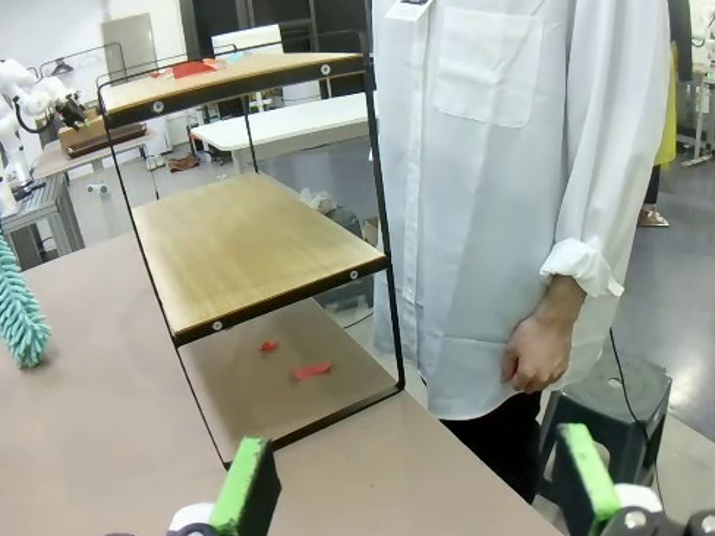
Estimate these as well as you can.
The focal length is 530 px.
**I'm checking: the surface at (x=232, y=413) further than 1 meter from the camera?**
nope

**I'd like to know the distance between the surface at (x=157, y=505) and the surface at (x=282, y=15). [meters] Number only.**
6.467

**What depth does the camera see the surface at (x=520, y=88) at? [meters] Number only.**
0.539

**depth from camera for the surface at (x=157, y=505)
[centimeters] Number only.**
44.2

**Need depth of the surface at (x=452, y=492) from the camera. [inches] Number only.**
16.7

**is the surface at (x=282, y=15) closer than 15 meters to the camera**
yep

